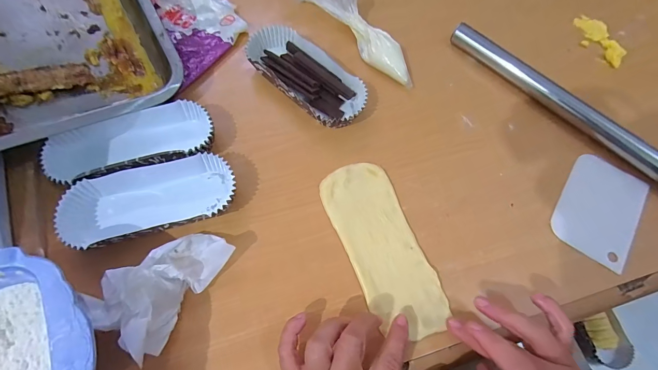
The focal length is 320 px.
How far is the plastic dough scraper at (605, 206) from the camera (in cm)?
32.1
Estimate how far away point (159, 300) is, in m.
0.24
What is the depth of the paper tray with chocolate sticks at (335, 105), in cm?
35.6
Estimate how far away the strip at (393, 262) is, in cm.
29.9
